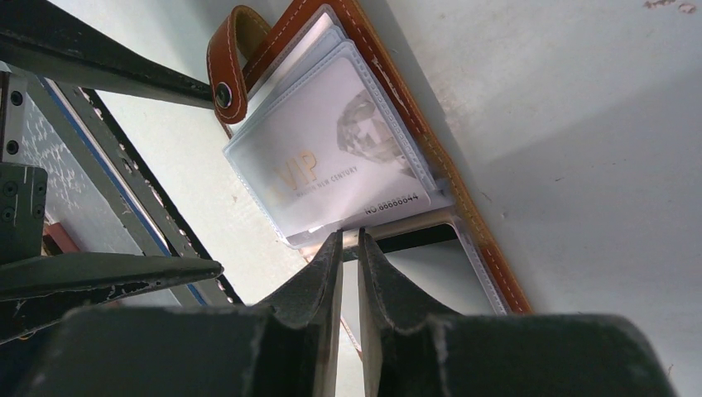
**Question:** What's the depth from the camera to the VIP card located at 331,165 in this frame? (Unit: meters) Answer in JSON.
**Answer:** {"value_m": 0.130}

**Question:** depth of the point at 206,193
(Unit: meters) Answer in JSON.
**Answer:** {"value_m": 0.232}

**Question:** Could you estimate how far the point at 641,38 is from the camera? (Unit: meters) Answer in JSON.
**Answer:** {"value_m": 0.076}

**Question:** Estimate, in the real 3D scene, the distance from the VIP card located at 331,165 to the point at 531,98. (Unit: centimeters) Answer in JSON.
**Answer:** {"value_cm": 6.8}

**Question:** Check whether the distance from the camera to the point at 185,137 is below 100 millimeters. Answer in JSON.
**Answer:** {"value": false}

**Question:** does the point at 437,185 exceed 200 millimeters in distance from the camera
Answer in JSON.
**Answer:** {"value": false}

